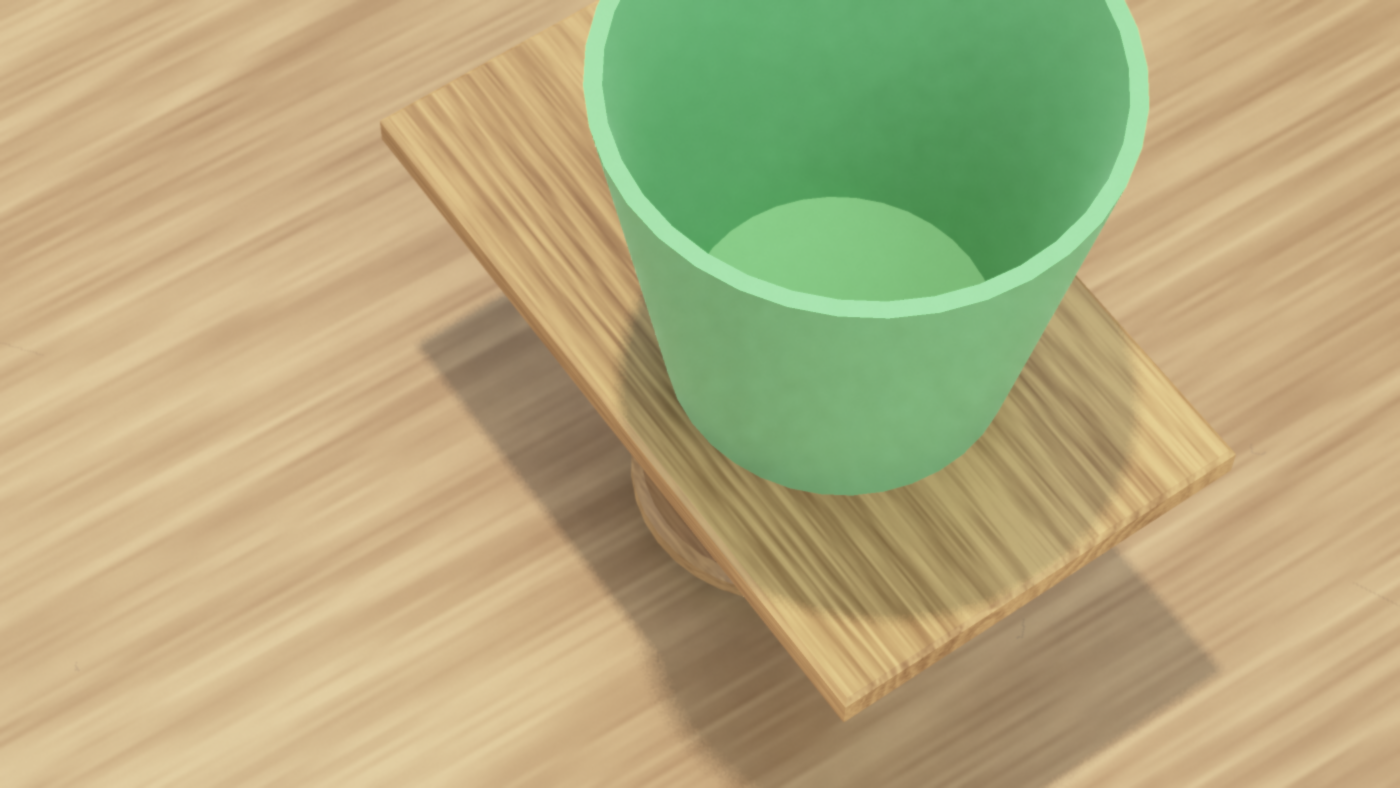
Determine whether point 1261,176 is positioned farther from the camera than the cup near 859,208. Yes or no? Yes.
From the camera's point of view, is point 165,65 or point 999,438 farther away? Of the two, point 999,438 and point 165,65, the farther is point 165,65.
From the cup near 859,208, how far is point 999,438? In the real scene, the cup near 859,208 and point 999,438 are separated by 5.2 centimetres, point to point.
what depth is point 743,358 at The distance from the camera to point 743,358 is 53.6 centimetres.
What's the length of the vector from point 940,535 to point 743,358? The vector from point 940,535 to point 743,358 has a length of 6.5 centimetres.
